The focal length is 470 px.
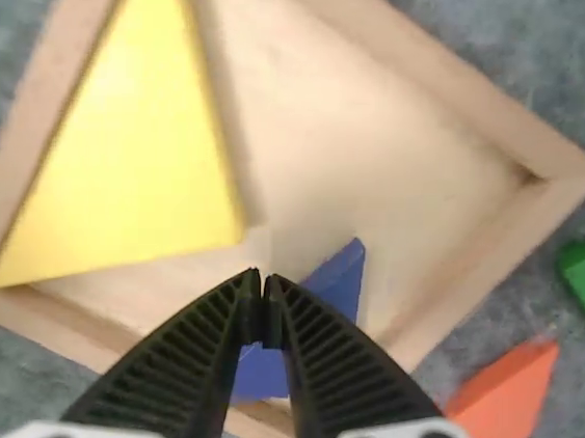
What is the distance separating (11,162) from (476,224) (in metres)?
0.12

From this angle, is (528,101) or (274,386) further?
(274,386)

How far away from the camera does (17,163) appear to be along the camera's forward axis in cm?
11.8

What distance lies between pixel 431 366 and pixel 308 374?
0.256 feet

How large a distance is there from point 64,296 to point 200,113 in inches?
2.85

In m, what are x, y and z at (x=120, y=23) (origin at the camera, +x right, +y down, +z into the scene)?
(-0.039, -0.044, 0.106)

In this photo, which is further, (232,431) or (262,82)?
(232,431)

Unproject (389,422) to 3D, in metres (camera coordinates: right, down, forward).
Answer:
(0.016, 0.033, 0.078)

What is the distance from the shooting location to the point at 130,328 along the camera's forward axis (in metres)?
0.15

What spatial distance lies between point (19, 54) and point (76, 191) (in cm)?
3.6

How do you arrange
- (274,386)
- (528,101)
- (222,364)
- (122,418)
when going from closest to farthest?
(122,418)
(222,364)
(528,101)
(274,386)

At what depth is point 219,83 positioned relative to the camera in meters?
0.12

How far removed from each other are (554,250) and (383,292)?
5.0 cm

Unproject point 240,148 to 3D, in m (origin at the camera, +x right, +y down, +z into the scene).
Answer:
(-0.013, -0.018, 0.122)

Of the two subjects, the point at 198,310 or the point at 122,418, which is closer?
the point at 122,418

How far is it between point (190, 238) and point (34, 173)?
4.3 cm

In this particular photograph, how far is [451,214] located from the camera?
129mm

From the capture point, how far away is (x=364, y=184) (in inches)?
4.95

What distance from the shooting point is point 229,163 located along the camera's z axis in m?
0.12

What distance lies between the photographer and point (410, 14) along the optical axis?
0.362ft

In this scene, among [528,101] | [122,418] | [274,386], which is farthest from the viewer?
[274,386]

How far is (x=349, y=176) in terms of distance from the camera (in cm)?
12.5

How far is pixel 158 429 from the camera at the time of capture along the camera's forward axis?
7.7 cm
